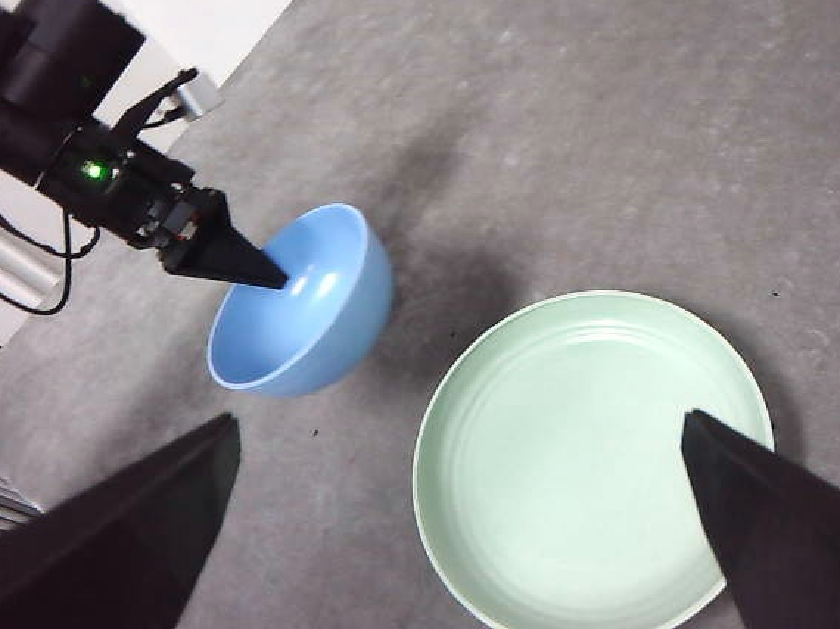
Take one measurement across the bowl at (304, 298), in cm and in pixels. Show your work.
Physical size ~ 12.5 cm
Edge pixels: (243, 391), (370, 229)
Size in the image = sqrt((370 - 243)**2 + (391 - 229)**2) = 206 px
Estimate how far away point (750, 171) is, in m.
0.45
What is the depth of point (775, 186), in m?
0.43
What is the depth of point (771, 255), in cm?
40.4
